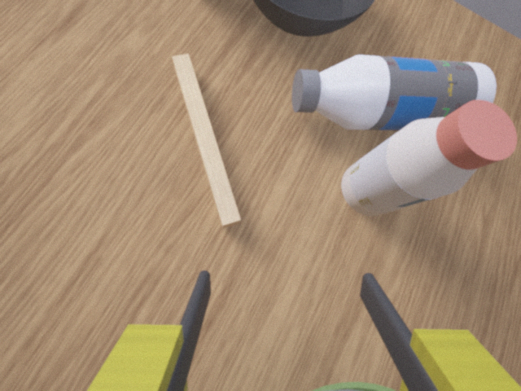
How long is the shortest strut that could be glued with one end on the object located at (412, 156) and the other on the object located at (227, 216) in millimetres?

approx. 86 millimetres

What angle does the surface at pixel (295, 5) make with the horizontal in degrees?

approx. 0°

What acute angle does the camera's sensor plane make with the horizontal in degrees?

approx. 16°

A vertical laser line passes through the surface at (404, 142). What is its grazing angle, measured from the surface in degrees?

approx. 26°

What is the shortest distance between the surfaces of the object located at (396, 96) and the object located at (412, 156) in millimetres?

approx. 19 millimetres

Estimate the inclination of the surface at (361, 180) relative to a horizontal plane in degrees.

approx. 90°

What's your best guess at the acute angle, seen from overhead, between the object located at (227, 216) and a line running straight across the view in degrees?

approx. 72°

